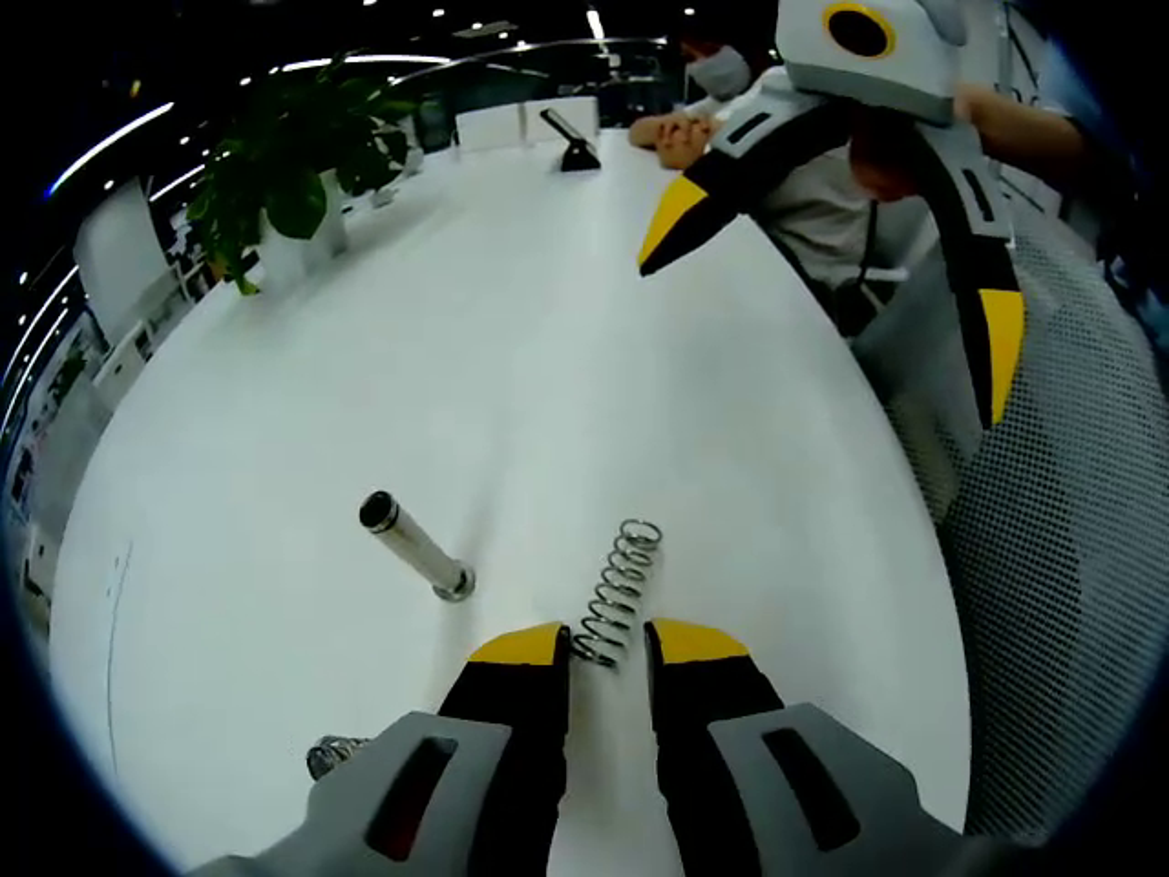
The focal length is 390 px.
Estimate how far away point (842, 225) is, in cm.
62.7
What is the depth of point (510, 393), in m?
0.202
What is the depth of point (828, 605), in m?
0.123
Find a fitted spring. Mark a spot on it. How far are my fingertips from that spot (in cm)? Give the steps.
Where the fingertips would meet: pixel (611, 625), depth ~ 11.6 cm
Fitted spring: pixel (614, 602), depth ~ 13.2 cm
Forward = object depth - fingertip depth = 13.2 - 11.6 = 1.6 cm
Right of the fingertips ~ 0.1 cm
Down from the fingertips ~ -0.2 cm
Straight-line distance = sqrt(forward**2 + right**2 + down**2) = sqrt(1.6**2 + 0.1**2 + (-0.2)**2) = 1.6 cm
